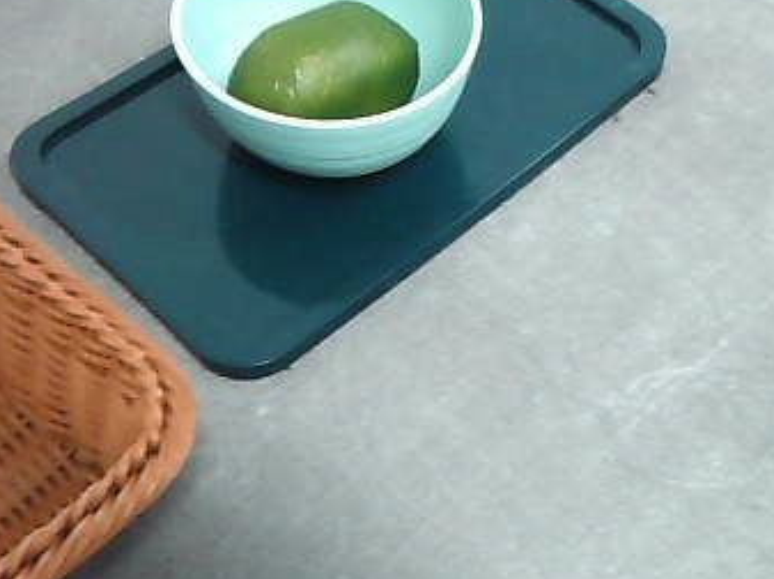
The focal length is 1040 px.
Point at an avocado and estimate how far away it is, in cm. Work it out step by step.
Position in the image: (338, 60)
Endpoints: (240, 59), (416, 59)
Size in the image = 416 − 240 = 176 px
Physical size ≈ 7.1 cm
Depth = focal length × physical size ÷ size in the image = 1040 × 7.1 ÷ 176 = 42.0 cm
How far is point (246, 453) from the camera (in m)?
0.38
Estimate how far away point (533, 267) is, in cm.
43.0
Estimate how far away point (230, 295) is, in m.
0.41
